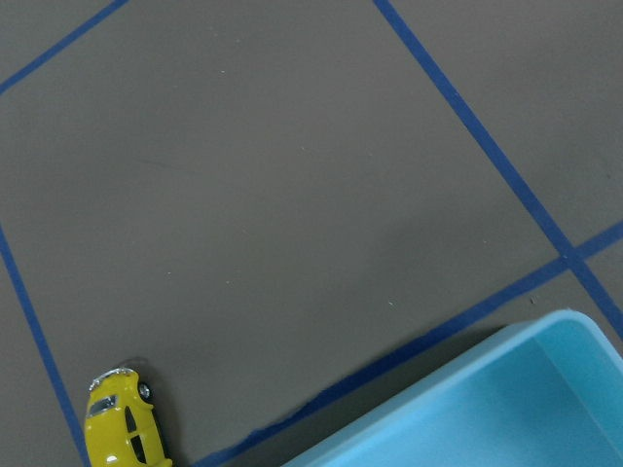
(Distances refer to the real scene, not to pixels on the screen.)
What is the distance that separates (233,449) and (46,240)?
24.7 centimetres

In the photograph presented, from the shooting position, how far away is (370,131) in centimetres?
35.1

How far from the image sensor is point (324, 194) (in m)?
0.353

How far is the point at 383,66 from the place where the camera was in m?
0.356

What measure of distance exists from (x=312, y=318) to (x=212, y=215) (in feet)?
0.389

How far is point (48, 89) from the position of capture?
1.403 ft

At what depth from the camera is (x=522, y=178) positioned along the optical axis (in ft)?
1.056

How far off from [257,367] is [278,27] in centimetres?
28.1

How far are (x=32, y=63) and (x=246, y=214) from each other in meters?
0.277

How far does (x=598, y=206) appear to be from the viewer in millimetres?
308

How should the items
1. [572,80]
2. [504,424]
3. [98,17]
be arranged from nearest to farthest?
[504,424] < [572,80] < [98,17]

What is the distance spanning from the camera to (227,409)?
1.133 ft

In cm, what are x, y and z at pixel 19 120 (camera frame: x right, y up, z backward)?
(-28.1, 10.8, -43.0)

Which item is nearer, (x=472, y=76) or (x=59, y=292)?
(x=472, y=76)

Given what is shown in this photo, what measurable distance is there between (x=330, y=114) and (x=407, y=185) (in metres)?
0.085

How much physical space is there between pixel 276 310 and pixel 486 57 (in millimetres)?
250

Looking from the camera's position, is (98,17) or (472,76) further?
(98,17)

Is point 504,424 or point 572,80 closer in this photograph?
point 504,424

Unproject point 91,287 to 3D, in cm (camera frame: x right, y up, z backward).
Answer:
(-19.0, -4.8, -38.7)

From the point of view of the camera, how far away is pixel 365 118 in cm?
35.4

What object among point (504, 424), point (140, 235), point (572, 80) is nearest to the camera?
point (504, 424)

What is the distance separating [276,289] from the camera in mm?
351

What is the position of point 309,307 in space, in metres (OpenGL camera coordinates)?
(-0.002, -0.058, -0.343)
